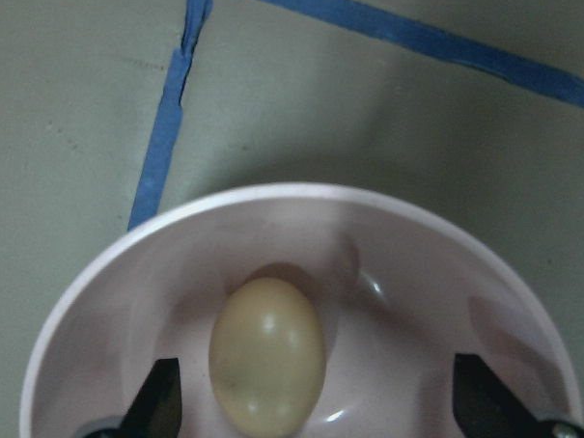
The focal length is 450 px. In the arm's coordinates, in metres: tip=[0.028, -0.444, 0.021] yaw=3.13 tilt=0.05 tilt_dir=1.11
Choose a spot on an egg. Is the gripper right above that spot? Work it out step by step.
Egg: pixel (266, 343)
Going straight down, the gripper lands at: (313, 368)
Error right in the image ≈ -0.016 m
Error up in the image ≈ 0.014 m
Image right, in the arm's axes = (cos(yaw), sin(yaw)) = (cos(3.13), sin(3.13)) = (-1.000, 0.012)
Image up, in the arm's axes = (-sin(yaw), cos(yaw)) = (-0.012, -1.000)
Move = error right × image right + error up × image up = -0.016 × (-1.000, 0.012) + 0.014 × (-0.012, -1.000) = (0.016, -0.014) m
Goal = tip + move = (0.028, -0.444) + (0.016, -0.014) = (0.044, -0.458) m
Distance to move = √(0.016² + (-0.014)²) = 0.021 m
Lined up (within 0.02 m)? 0.021 ≥ 0.02, so no
